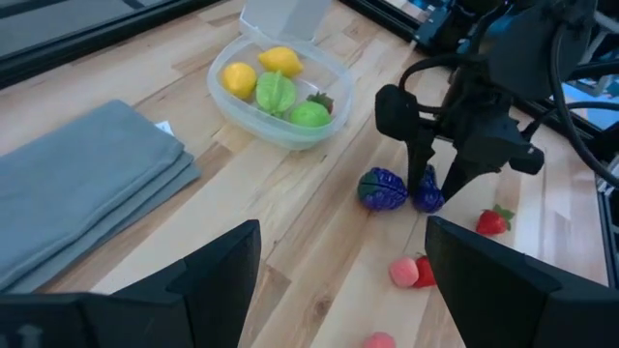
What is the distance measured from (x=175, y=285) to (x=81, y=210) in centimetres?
27.1

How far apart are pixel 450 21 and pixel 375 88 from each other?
0.250m

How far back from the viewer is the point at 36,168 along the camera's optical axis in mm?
278

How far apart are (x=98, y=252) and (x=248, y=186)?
149mm

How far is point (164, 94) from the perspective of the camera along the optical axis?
383 mm

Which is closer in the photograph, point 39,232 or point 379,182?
point 39,232

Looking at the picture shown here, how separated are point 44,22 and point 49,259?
5.993ft

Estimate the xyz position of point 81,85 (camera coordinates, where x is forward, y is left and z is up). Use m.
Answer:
(0.354, 0.263, 0.105)

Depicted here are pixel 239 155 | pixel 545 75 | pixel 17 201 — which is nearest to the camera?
pixel 545 75

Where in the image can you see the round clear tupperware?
(245, 110)

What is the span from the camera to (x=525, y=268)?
2.63 inches

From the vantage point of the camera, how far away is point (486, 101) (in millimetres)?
310

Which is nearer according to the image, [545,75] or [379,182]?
[545,75]

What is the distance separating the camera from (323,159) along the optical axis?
40.0 centimetres

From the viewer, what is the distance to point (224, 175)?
34.5 centimetres

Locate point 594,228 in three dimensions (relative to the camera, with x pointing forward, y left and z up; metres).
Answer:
(0.497, -0.453, -0.082)

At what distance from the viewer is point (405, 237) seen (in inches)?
14.54

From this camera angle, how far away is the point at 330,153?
40.9 cm
